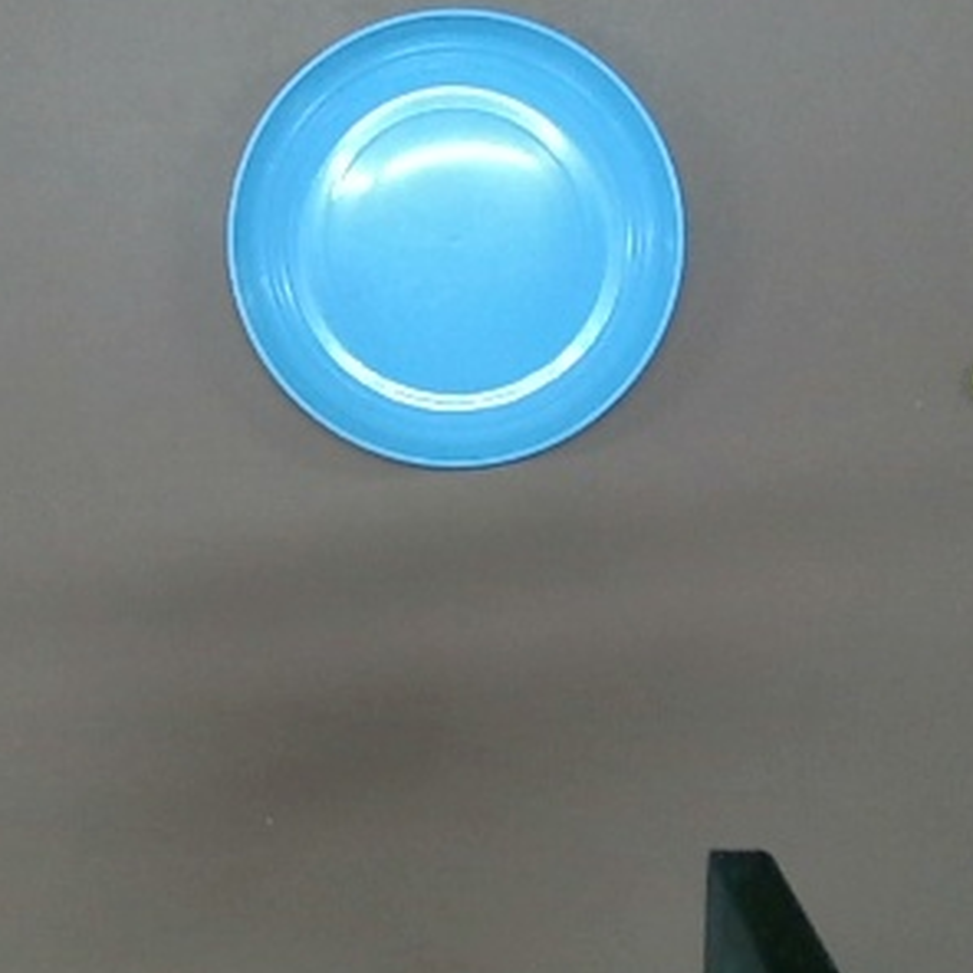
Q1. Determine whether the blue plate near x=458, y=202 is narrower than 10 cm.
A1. No

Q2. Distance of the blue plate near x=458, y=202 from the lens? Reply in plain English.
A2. The estimated depth of the blue plate near x=458, y=202 from the camera is 56.9 cm.

